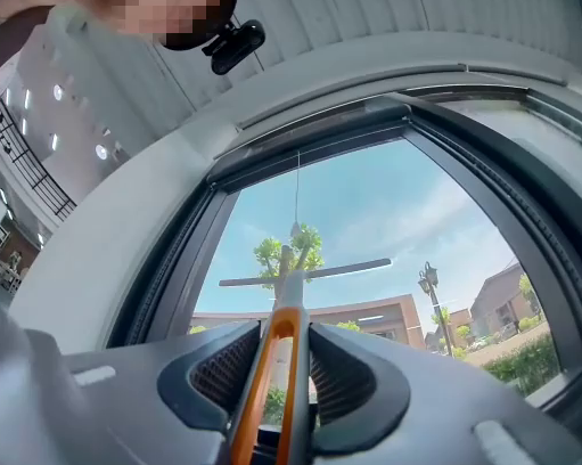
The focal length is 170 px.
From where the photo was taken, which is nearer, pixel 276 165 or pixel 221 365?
pixel 221 365

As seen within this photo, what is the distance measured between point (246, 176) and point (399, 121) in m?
0.579

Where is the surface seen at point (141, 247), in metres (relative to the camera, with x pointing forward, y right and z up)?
(0.409, -0.439, -0.042)

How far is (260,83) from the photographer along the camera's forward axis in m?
1.004

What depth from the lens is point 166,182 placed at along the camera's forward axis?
539mm

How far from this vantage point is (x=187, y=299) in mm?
450

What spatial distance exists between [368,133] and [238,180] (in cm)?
50.6

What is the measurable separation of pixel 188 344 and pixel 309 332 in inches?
2.56

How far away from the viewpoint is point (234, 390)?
0.221 feet

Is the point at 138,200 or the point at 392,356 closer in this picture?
the point at 392,356

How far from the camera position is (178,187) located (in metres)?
0.588

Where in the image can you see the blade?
(304, 274)

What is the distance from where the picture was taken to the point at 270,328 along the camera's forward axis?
9.7cm

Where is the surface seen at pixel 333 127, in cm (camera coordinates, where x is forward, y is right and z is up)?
(53.0, 14.4, 36.0)

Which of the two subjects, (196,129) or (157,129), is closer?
(196,129)

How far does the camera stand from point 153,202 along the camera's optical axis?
0.476 meters

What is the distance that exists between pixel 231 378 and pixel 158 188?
2.151ft

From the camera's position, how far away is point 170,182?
55.4 centimetres
